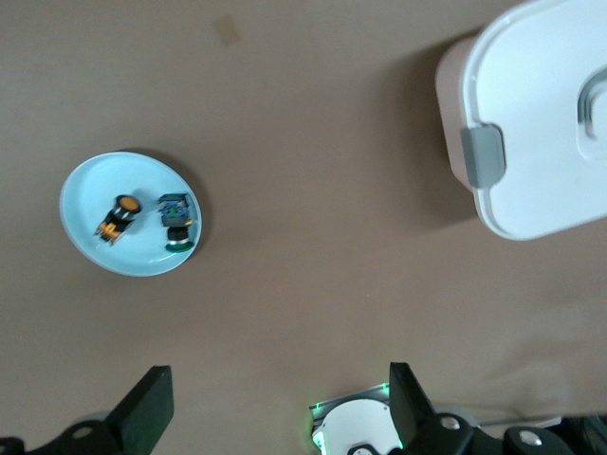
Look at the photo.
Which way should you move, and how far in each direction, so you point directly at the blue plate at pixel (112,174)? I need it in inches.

left by 9.9 inches; up by 4.3 inches

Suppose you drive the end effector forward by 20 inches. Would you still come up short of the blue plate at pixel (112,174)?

no

